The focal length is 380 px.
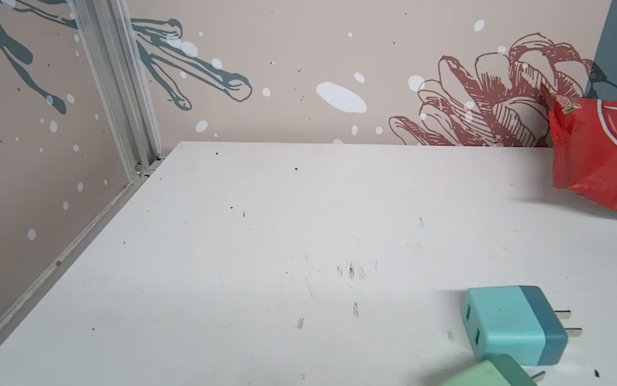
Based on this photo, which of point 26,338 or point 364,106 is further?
point 364,106

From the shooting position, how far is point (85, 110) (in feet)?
1.45

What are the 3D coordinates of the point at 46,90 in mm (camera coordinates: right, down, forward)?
(-266, -96, 387)

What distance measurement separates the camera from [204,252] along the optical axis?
0.32 metres

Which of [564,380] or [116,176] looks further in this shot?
[116,176]

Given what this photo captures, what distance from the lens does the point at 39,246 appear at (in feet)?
1.24

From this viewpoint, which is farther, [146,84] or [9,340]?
[146,84]

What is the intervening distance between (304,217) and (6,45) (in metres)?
0.30

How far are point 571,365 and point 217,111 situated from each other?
0.44 metres

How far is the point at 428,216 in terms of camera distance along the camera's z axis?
1.147 ft

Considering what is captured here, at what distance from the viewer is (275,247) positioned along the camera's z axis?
32.4cm

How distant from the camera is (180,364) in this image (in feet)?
0.77

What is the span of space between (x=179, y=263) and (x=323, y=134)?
10.27 inches

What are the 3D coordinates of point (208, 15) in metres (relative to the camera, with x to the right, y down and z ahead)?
(-0.118, -0.192, 0.451)

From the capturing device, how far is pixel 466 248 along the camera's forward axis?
311 mm

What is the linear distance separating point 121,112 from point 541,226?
0.48m

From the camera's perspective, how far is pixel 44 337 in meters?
0.26

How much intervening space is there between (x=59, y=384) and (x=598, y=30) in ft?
1.87

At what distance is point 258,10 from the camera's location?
44.3 centimetres

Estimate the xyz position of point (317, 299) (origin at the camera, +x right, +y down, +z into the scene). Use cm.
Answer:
(0.6, 7.3, 27.4)

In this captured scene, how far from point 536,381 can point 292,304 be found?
15.4cm

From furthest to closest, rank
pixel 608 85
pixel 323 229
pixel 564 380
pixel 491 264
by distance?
pixel 608 85 → pixel 323 229 → pixel 491 264 → pixel 564 380

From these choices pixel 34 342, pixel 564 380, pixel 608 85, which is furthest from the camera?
pixel 608 85
